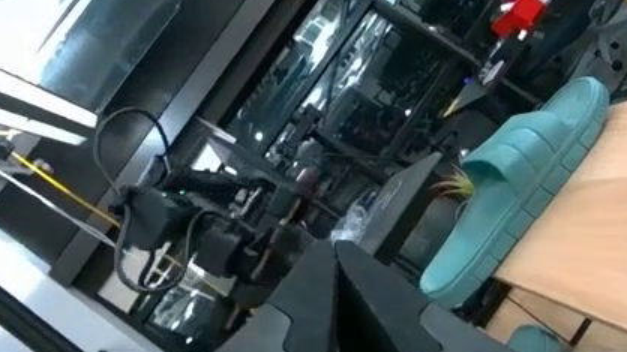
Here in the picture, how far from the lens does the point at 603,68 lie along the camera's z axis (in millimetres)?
3703

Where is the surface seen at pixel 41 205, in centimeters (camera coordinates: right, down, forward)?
(-188.7, 20.8, 328.0)

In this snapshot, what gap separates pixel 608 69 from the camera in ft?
11.885

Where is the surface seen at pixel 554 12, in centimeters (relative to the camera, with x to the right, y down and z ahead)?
(131.6, -89.7, 273.9)

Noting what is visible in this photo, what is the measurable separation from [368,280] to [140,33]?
11.403 feet

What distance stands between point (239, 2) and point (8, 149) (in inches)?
71.49

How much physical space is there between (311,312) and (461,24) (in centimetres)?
404.6

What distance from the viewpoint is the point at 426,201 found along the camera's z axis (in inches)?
46.57

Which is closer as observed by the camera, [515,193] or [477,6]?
[515,193]

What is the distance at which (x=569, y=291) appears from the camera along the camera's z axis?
34.2cm

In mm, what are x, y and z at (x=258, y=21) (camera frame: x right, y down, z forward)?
(-394, -1095, 3457)

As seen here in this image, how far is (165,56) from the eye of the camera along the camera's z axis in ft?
11.105

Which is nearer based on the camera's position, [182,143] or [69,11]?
[69,11]

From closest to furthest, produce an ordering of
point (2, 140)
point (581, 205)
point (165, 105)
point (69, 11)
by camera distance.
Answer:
point (581, 205) → point (69, 11) → point (2, 140) → point (165, 105)

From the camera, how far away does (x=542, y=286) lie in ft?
1.237

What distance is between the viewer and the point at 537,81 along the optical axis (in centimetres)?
381.7

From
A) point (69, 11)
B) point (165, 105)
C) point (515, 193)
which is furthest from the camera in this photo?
point (165, 105)

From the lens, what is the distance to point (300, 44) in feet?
12.053

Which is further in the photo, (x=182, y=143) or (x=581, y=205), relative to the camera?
(x=182, y=143)

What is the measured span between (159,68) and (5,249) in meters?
1.616

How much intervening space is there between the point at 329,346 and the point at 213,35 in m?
3.574

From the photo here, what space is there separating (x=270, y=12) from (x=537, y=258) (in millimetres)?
3443

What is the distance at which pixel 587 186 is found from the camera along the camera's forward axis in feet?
1.376
